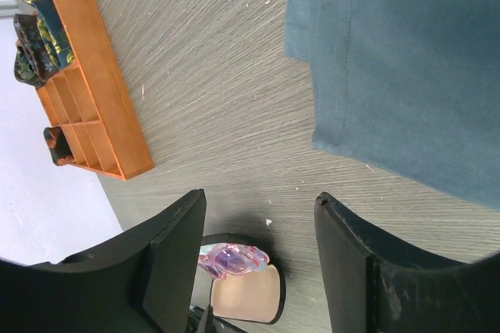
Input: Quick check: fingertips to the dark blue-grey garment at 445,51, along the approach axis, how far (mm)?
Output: 55 mm
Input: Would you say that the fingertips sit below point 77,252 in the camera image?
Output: No
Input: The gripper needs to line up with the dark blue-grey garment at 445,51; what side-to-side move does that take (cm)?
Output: Right: 9 cm
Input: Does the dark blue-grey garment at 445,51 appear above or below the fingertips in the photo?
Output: Above
